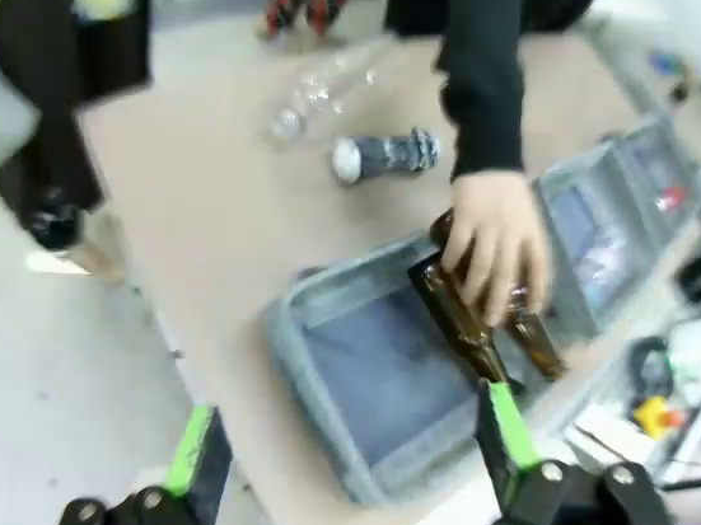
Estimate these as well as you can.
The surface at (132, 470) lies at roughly 104.2 cm from the camera.
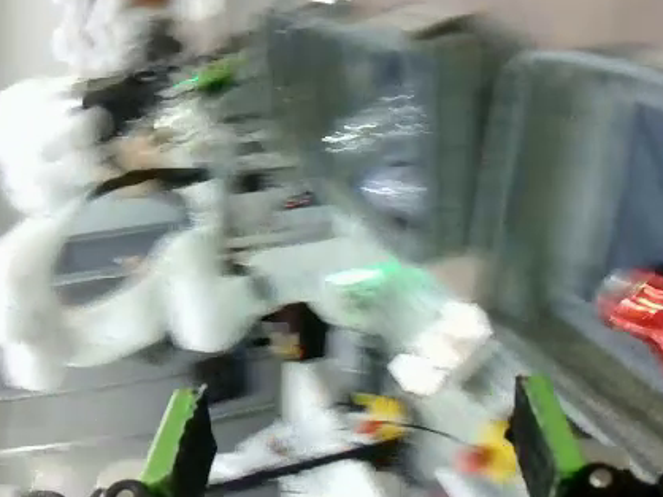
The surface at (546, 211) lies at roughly 42.6 cm from the camera.
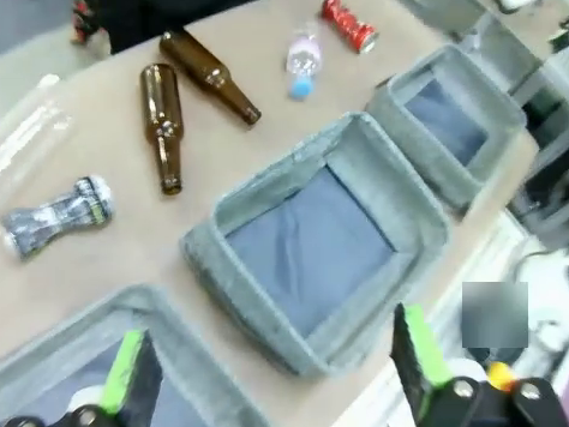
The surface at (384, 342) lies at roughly 55.2 cm from the camera.
